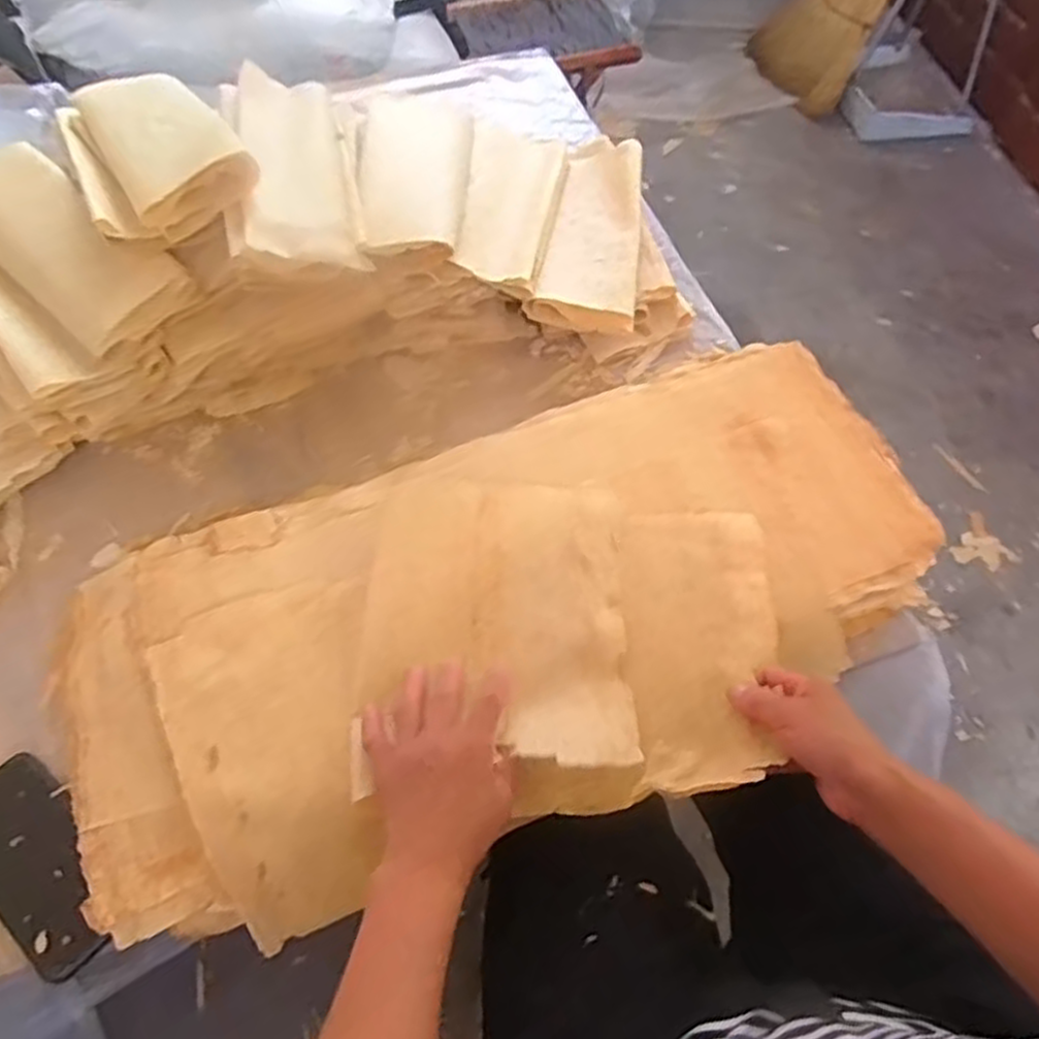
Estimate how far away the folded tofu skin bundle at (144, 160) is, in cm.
72.7
